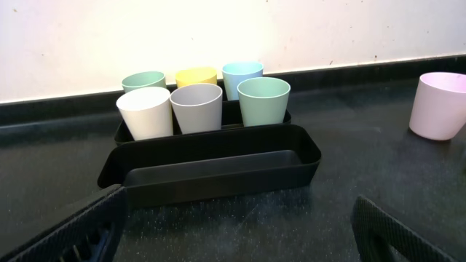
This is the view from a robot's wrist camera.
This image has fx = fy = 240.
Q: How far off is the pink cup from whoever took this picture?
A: Approximately 331 mm
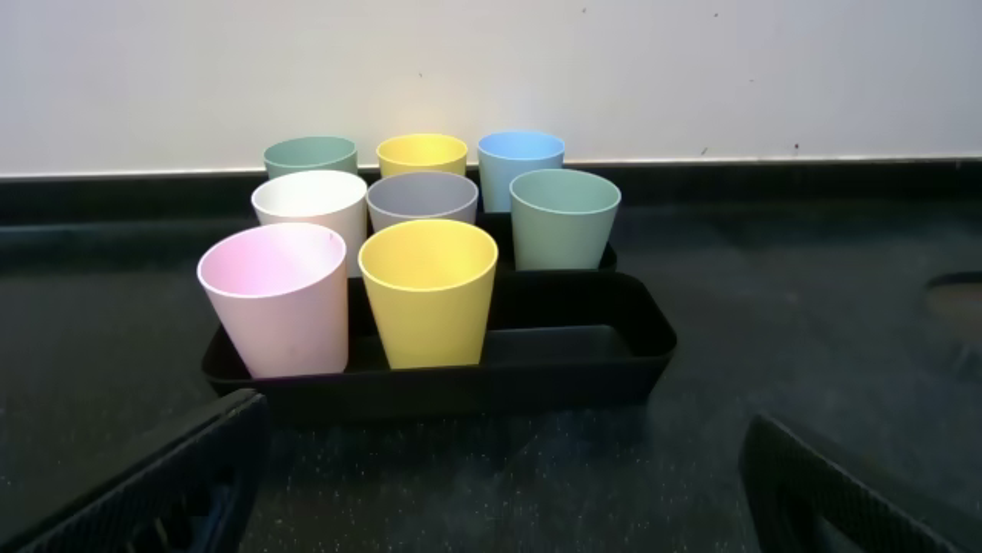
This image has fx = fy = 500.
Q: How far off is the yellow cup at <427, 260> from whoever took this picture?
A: Approximately 297 mm
